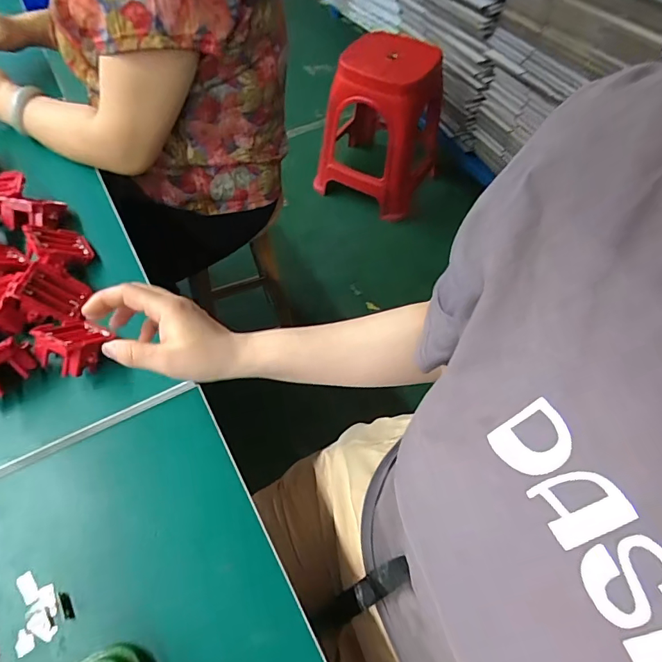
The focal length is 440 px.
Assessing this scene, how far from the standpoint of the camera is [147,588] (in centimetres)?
36.8

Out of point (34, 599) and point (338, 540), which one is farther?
point (338, 540)

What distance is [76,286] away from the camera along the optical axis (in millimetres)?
493

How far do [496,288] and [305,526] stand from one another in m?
0.407

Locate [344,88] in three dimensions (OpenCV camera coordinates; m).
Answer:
(0.043, -0.799, 1.464)

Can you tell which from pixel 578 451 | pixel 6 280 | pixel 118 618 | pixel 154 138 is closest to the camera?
pixel 578 451

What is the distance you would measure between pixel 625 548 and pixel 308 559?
0.393 meters

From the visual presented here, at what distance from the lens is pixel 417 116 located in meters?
1.612

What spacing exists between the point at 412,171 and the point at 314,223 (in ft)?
1.414

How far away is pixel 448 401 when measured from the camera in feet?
0.855

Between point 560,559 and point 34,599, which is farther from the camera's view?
point 34,599

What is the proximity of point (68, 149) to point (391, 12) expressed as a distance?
2419 millimetres

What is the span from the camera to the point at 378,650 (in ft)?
1.406

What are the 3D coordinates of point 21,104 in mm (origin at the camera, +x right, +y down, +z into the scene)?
(-439, -321, 630)

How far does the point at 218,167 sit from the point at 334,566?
609 millimetres

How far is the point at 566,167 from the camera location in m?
0.213

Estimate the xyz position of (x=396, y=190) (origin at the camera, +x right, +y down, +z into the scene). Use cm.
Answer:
(24.6, -52.7, 166.1)

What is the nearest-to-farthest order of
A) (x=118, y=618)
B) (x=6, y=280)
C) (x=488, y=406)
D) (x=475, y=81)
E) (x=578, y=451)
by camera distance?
(x=578, y=451) < (x=488, y=406) < (x=118, y=618) < (x=6, y=280) < (x=475, y=81)

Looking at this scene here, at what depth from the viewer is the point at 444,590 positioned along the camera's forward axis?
0.894ft

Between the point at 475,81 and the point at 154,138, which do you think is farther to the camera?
the point at 475,81

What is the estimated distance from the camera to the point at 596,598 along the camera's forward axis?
20.1cm

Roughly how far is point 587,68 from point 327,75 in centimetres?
172.0

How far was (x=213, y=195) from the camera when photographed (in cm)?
75.3
